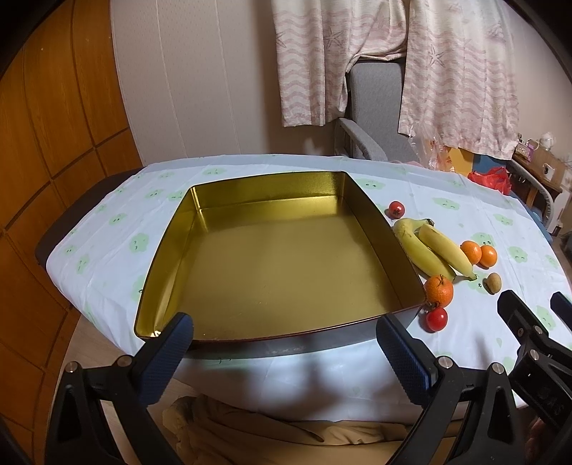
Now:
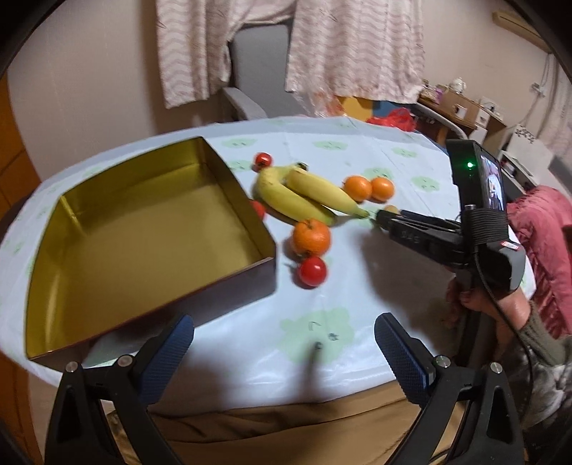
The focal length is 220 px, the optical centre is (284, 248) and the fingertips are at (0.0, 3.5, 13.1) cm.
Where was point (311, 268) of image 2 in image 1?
[438, 316]
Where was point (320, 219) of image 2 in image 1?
[446, 276]
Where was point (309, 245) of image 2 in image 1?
[439, 298]
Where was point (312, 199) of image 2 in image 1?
[442, 257]
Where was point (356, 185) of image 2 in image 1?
[470, 249]
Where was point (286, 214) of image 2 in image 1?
[419, 267]
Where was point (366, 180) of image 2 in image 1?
[478, 246]
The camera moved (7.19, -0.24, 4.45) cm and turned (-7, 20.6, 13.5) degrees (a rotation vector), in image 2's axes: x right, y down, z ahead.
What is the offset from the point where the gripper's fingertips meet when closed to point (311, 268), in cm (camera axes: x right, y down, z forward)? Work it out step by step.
Match in image 1: (438, 316)
Lens distortion: too large to triangulate
Depth by eye: about 18.6 cm
Right of the camera = (x - centre x) * depth / focal length = (311 - 284) * 18.6 / 220 = 2.3 cm
Down from the camera = (y - centre y) * depth / focal length = (268 - 248) * 18.6 / 220 = 1.7 cm
From the fingertips = (right, down, depth) - fingertips = (2.3, 1.7, 18.6) - (0.0, 3.5, 13.1) = (2.3, -1.8, 5.5) cm
Between the fingers? no
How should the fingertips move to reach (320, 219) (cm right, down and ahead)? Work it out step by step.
Match in image 1: (446, 276)
Lens distortion: too large to triangulate
Depth by eye: about 23.3 cm
Right of the camera: about 3.9 cm
Down from the camera: about -3.2 cm
From the fingertips = (right, down, depth) - fingertips = (3.9, -3.2, 23.3) - (0.0, 3.5, 13.1) = (3.9, -6.7, 10.2) cm
Between the fingers? no
